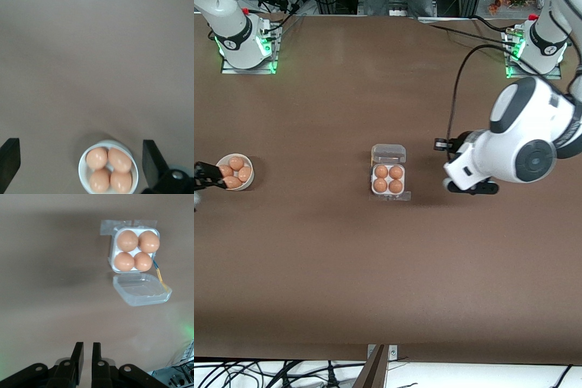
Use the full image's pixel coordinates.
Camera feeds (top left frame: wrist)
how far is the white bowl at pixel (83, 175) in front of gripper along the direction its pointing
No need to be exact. Around 24cm
